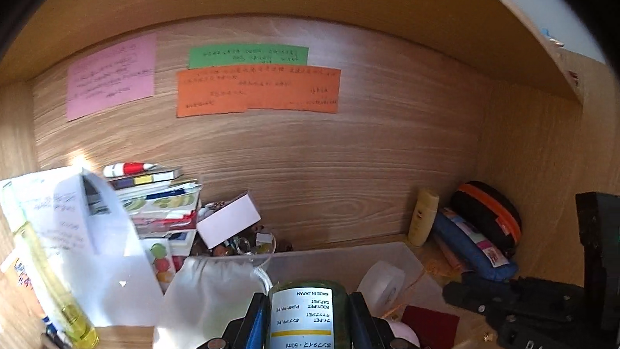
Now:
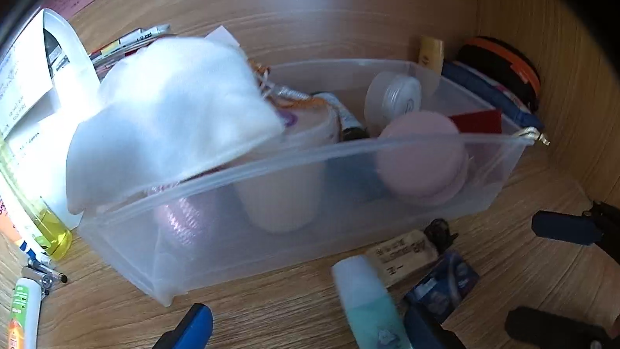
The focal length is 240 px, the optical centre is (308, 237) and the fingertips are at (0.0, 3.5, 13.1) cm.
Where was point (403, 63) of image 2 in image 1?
[396, 245]
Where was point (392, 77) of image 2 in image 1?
[383, 267]
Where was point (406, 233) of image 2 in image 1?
out of view
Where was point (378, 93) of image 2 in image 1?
[368, 288]
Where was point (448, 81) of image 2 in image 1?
[428, 270]
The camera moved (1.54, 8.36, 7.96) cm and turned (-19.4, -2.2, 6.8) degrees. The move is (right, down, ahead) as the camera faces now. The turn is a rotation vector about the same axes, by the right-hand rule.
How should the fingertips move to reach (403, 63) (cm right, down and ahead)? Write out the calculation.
Match in image 1: (396, 245)
Lens distortion: too large to triangulate
Depth by eye ≈ 18.3 cm
Right of the camera ≈ 9.8 cm
Down from the camera ≈ -17.9 cm
Offset = (right, down, depth) - fingertips = (9.8, -17.9, 18.3) - (0.0, 3.5, 13.1) = (9.8, -21.4, 5.2) cm
Between the fingers? no
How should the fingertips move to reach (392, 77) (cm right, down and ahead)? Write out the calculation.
Match in image 1: (383, 267)
Lens distortion: too large to triangulate
Depth by eye ≈ 16.6 cm
Right of the camera ≈ 7.3 cm
Down from the camera ≈ -14.1 cm
Offset = (right, down, depth) - fingertips = (7.3, -14.1, 16.6) - (0.0, 3.5, 13.1) = (7.3, -17.6, 3.5) cm
Between the fingers? no
